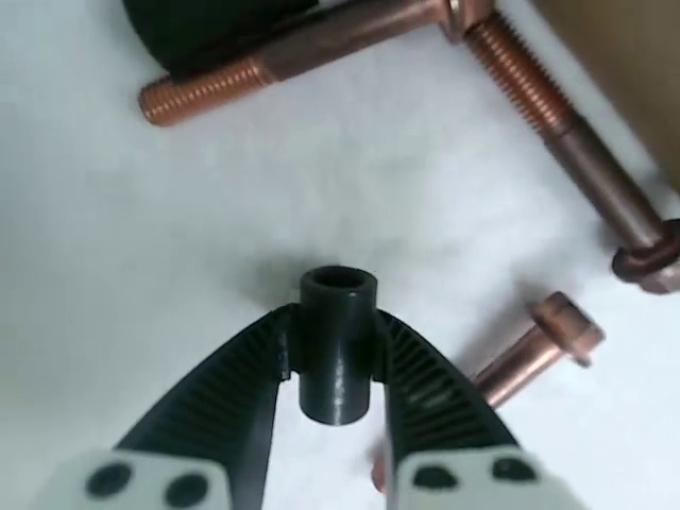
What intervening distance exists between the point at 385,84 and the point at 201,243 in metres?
0.061

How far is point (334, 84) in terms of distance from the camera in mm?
112

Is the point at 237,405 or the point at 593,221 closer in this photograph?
the point at 237,405

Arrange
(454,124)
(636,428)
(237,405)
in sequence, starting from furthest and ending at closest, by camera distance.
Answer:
(636,428)
(454,124)
(237,405)

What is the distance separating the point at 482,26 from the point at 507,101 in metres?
0.020

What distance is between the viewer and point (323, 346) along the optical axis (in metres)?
0.117

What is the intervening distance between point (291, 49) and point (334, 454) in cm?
11.2

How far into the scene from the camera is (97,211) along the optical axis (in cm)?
12.0

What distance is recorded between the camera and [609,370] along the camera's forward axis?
0.452 feet

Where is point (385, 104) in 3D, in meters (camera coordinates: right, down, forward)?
(0.008, -0.036, 0.114)

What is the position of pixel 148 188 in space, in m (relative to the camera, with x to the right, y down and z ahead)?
(-0.050, -0.017, 0.119)

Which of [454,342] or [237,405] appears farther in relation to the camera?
[454,342]

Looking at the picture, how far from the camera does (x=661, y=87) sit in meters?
0.093

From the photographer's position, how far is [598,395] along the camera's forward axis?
14.0 cm

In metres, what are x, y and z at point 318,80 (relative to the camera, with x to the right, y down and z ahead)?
(-0.007, -0.041, 0.111)

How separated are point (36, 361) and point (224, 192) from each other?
0.239ft

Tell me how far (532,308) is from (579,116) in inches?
1.93

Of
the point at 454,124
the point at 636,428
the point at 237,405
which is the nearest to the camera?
the point at 237,405

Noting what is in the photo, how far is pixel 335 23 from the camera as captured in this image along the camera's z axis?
0.099 m

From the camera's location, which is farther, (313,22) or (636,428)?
(636,428)

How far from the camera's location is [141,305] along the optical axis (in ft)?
0.422

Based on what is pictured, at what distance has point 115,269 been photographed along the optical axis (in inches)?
4.94

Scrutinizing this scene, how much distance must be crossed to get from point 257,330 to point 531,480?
0.068 meters
